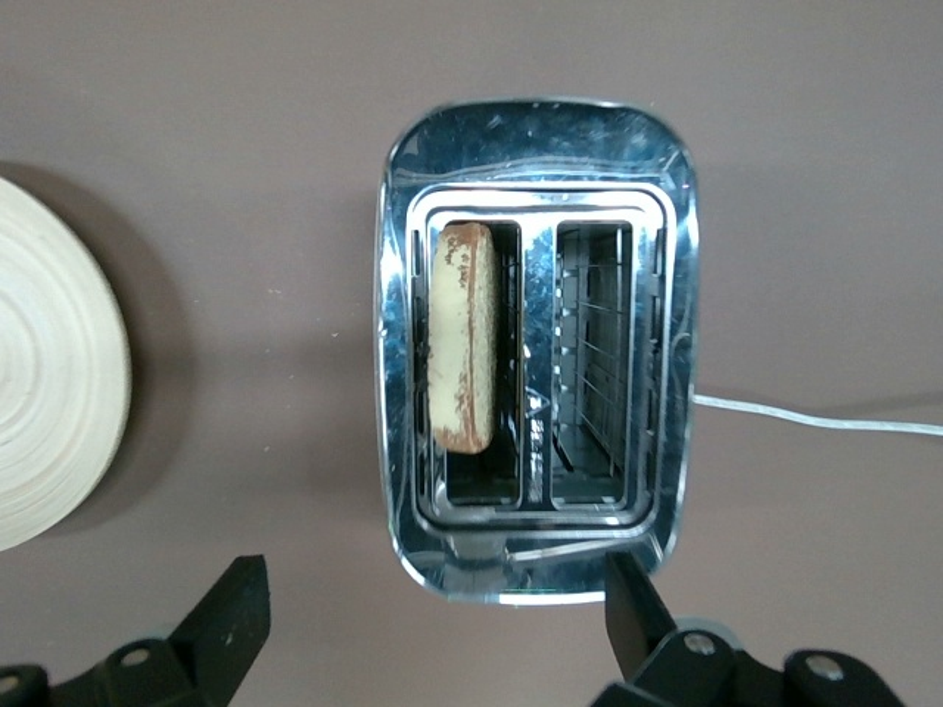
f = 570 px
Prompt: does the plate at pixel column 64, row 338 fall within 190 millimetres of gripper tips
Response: No.

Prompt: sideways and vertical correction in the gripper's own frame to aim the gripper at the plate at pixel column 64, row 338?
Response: 297 millimetres left; 42 millimetres up.

